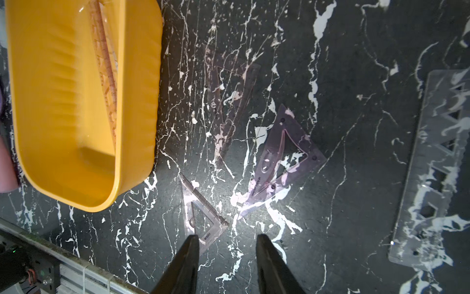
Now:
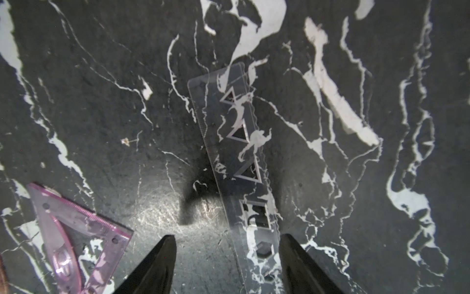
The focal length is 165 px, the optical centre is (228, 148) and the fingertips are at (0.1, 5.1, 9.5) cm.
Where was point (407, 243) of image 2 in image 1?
out of view
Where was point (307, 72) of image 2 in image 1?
out of view
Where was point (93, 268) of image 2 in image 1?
[285, 171]
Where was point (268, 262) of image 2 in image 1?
[426, 222]
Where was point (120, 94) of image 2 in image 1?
[374, 67]
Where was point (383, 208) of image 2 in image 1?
out of view
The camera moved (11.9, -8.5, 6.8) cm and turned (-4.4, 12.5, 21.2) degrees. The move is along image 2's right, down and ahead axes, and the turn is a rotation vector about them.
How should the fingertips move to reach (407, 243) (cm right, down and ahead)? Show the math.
In image 1: out of view, so can't triangulate
Depth by eye ≈ 10.9 cm
Right of the camera ≈ 12.0 cm
Down from the camera ≈ 5.9 cm
Offset = (right, down, depth) - fingertips = (12.0, 5.9, 10.9) - (0.1, 5.1, 9.5) = (11.9, 0.8, 1.4) cm
Is that point where the fingertips would close? no
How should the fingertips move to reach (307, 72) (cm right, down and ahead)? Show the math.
In image 1: out of view, so can't triangulate
Depth by eye ≈ 8.5 cm
Right of the camera ≈ 4.1 cm
Down from the camera ≈ -3.7 cm
Offset = (right, down, depth) - fingertips = (4.1, -3.7, 8.5) - (0.1, 5.1, 9.5) = (4.0, -8.8, -1.0) cm
Is that point where the fingertips would close? no
